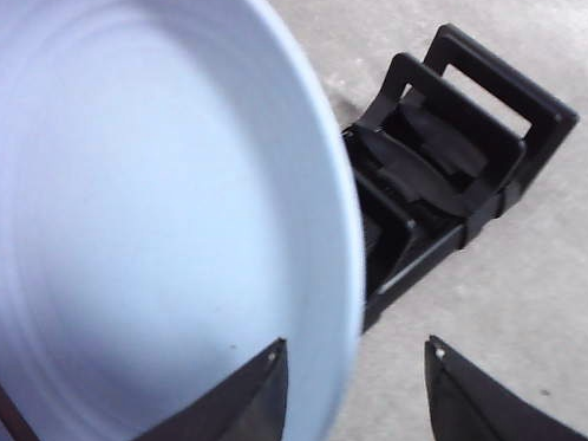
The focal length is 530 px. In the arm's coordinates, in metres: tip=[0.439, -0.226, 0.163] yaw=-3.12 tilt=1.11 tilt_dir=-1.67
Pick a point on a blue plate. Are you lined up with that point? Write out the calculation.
Blue plate: at (147, 200)
Where the gripper would land if lowered straight down: (352, 366)
Offset right in the picture ≈ -0.069 m
Offset up in the picture ≈ 0.074 m
Picture right, in the arm's axes = (cos(yaw), sin(yaw)) = (cos(-3.12), sin(-3.12)) = (-1.000, -0.022)
Picture up, in the arm's axes = (-sin(yaw), cos(yaw)) = (0.022, -1.000)
Move = offset right × picture right + offset up × picture up = -0.069 × (-1.000, -0.022) + 0.074 × (0.022, -1.000) = (0.071, -0.072) m
New position = tip + move = (0.439, -0.226) + (0.071, -0.072) = (0.510, -0.298) m
Length of the move = √(0.071² + (-0.072)²) = 0.101 m
Lined up (within 0.02 m)? 0.101 ≥ 0.02, so no
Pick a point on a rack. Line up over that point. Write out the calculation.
Rack: at (465, 153)
Where the gripper would land if lowered straight down: (352, 366)
Offset right in the picture ≈ 0.099 m
Offset up in the picture ≈ 0.226 m
Picture right, in the arm's axes = (cos(yaw), sin(yaw)) = (cos(-3.12), sin(-3.12)) = (-1.000, -0.022)
Picture up, in the arm's axes = (-sin(yaw), cos(yaw)) = (0.022, -1.000)
Move = offset right × picture right + offset up × picture up = 0.099 × (-1.000, -0.022) + 0.226 × (0.022, -1.000) = (-0.094, -0.228) m
New position = tip + move = (0.439, -0.226) + (-0.094, -0.228) = (0.345, -0.454) m
Length of the move = √((-0.094)² + (-0.228)²) = 0.247 m
Lined up already (within 0.02 m)? 0.247 ≥ 0.02, so no
